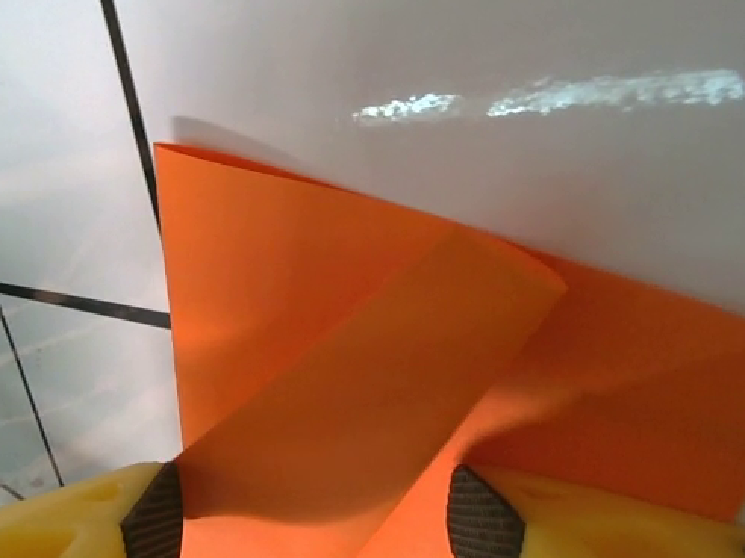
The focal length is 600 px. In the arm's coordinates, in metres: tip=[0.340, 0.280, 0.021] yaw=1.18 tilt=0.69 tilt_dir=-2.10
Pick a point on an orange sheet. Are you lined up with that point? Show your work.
Orange sheet: at (368, 345)
Where the gripper would land, going straight down: (323, 490)
Error right in the image ≈ 0.008 m
Error up in the image ≈ 0.028 m
Image right, in the arm's axes = (cos(yaw), sin(yaw)) = (cos(1.18), sin(1.18)) = (0.381, 0.925)
Image up, in the arm's axes = (-sin(yaw), cos(yaw)) = (-0.925, 0.381)
Move = error right * image right + error up * image up = 0.008 * (0.381, 0.925) + 0.028 * (-0.925, 0.381) = (-0.023, 0.018) m
Goal = tip + move = (0.340, 0.280) + (-0.023, 0.018) = (0.317, 0.298) m
Distance to move = sqrt((-0.023)^2 + 0.018^2) = 0.029 m
Lined up (within 0.02 m)? 0.029 >= 0.02, so no
